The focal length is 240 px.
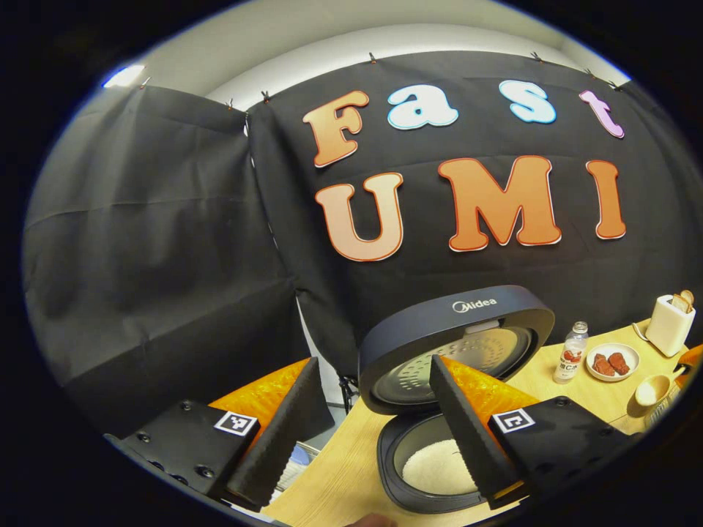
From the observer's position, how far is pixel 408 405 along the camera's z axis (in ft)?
0.924

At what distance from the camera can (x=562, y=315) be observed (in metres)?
0.506

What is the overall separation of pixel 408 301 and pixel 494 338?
1.968ft

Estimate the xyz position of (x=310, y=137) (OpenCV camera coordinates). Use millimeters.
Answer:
(-173, -577, 811)

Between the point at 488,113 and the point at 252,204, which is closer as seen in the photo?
the point at 488,113

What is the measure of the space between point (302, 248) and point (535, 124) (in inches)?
40.46

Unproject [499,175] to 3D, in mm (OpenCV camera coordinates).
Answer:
(426, -297, 542)

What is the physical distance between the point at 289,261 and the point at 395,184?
562 millimetres

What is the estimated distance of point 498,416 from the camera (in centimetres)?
5.8

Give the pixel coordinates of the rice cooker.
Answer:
(435, 468)

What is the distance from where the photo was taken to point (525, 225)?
1.766 feet

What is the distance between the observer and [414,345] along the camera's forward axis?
0.555 feet

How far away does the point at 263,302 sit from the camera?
81.5 cm

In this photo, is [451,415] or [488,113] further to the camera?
[488,113]

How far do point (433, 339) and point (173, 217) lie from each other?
0.747 m

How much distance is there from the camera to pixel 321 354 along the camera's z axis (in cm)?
106.3

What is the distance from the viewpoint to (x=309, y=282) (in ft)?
3.253
